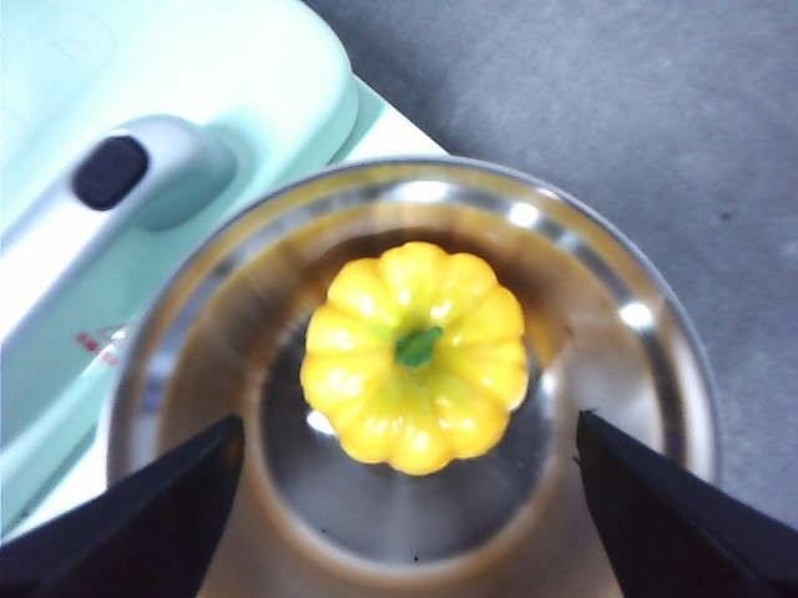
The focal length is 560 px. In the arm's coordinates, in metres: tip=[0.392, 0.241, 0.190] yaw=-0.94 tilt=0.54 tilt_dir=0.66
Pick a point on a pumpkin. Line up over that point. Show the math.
Pumpkin: pixel (414, 356)
Spot straight below the gripper: (412, 419)
Gap right in the image ≈ 0.001 m
Gap up in the image ≈ 0.019 m
Image right, in the arm's axes = (cos(yaw), sin(yaw)) = (cos(-0.94), sin(-0.94)) = (0.590, -0.808)
Image up, in the arm's axes = (-sin(yaw), cos(yaw)) = (0.808, 0.590)
Move = gap right × image right + gap up × image up = 0.001 × (0.590, -0.808) + 0.019 × (0.808, 0.590) = (0.016, 0.010) m
Target = tip + move = (0.392, 0.241) + (0.016, 0.010) = (0.408, 0.251) m
Length of the move = √(0.016² + 0.010²) = 0.019 m
Lined up before the move (within 0.02 m)? 0.019 < 0.02, so yes
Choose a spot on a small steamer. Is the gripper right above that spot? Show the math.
Small steamer: pixel (624, 324)
Spot straight below the gripper: (412, 419)
Gap right in the image ≈ 0.056 m
Gap up in the image ≈ 0.028 m
Image right, in the arm's axes = (cos(yaw), sin(yaw)) = (cos(-0.94), sin(-0.94)) = (0.590, -0.808)
Image up, in the arm's axes = (-sin(yaw), cos(yaw)) = (0.808, 0.590)
Move = gap right × image right + gap up × image up = 0.056 × (0.590, -0.808) + 0.028 × (0.808, 0.590) = (0.056, -0.029) m
Target = tip + move = (0.392, 0.241) + (0.056, -0.029) = (0.448, 0.212) m
Length of the move = √(0.056² + (-0.029)²) = 0.063 m
Lined up (within 0.02 m)? 0.063 ≥ 0.02, so no
